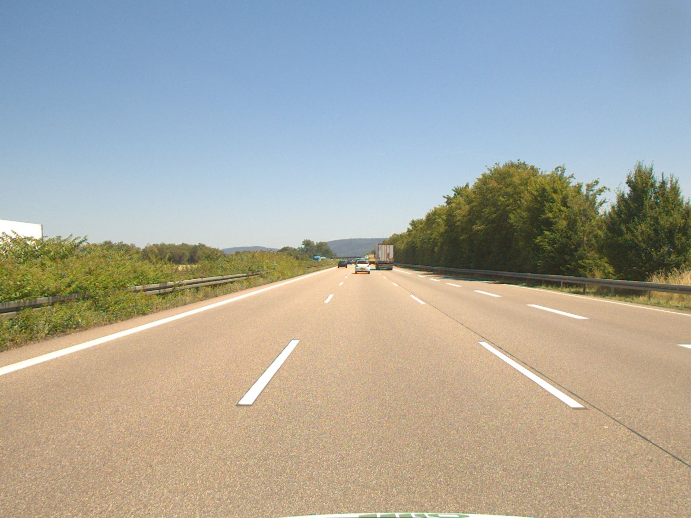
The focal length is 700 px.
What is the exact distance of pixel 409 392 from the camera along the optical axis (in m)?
8.11

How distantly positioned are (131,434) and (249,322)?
11.1 meters

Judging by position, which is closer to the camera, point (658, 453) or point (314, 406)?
point (658, 453)

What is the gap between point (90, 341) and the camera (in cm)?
1323

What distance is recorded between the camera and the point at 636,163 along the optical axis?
110 feet

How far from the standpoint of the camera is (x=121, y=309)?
1746cm

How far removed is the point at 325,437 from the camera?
607cm

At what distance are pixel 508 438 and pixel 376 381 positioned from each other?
9.79 ft

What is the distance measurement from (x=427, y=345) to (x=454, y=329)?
3.25m

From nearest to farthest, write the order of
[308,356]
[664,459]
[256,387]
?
[664,459], [256,387], [308,356]

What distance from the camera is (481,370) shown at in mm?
9869

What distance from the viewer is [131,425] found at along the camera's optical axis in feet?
21.3

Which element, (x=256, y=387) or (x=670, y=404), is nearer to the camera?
(x=670, y=404)

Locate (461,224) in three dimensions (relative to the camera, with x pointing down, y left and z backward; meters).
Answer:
(-3.64, -12.73, -75.99)

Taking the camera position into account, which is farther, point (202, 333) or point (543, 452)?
point (202, 333)

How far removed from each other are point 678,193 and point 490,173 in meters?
30.2

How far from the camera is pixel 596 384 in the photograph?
873 cm

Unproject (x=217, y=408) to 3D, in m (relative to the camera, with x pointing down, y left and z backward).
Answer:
(1.48, 1.33, -7.31)

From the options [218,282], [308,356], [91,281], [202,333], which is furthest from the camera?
[218,282]

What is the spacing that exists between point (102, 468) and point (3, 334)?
25.7ft

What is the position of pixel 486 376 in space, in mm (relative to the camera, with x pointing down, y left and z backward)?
(1497, -1875, -9240)

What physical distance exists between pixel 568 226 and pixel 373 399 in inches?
1504

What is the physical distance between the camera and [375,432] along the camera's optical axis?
6205 millimetres
